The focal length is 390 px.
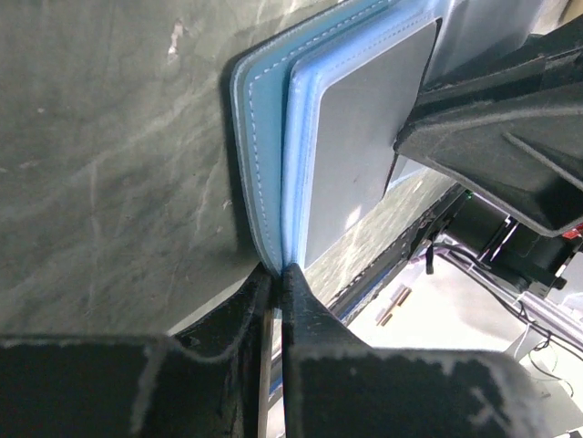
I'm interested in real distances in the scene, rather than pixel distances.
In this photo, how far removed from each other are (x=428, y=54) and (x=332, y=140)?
0.050 meters

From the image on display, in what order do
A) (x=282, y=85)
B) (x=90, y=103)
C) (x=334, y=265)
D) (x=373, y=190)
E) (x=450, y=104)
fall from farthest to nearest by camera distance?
(x=334, y=265) > (x=373, y=190) > (x=450, y=104) > (x=282, y=85) > (x=90, y=103)

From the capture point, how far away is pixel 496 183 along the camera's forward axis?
151 millimetres

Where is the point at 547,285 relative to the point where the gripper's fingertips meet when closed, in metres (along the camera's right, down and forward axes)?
(0.274, 0.051, 0.258)

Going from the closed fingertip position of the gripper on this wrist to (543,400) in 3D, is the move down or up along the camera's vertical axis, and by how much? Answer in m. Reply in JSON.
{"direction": "down", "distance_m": 0.350}

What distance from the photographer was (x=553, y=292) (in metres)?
0.406

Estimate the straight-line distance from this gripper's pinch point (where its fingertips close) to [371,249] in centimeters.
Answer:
16.8

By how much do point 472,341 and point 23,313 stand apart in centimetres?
116.2

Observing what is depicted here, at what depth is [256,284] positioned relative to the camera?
4.56 inches

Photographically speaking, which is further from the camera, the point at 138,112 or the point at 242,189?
the point at 242,189

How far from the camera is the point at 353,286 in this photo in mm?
335

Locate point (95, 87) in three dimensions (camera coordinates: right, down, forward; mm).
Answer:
(-31, -21, 62)

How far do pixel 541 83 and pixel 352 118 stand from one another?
0.246 ft

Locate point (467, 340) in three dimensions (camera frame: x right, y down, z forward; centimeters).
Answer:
(48.0, 33.1, 105.6)

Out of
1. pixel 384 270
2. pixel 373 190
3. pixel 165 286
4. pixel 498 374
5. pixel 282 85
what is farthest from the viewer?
pixel 384 270

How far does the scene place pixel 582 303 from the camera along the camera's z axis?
394 millimetres

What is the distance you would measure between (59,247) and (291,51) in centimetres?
6.2

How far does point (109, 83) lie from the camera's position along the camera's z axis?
63 mm

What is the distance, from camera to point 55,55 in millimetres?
55

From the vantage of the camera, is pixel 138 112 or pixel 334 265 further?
pixel 334 265

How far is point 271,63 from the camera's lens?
0.275 feet

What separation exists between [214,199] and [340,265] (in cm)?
16.6

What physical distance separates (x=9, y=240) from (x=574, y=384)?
104.0 cm

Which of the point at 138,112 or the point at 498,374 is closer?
the point at 498,374

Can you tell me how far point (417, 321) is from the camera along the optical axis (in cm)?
105.3

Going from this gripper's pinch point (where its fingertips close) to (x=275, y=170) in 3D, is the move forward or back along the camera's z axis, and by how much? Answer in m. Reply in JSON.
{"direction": "back", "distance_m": 0.043}

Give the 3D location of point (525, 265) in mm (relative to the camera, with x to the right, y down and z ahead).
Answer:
(256, 50, 424)
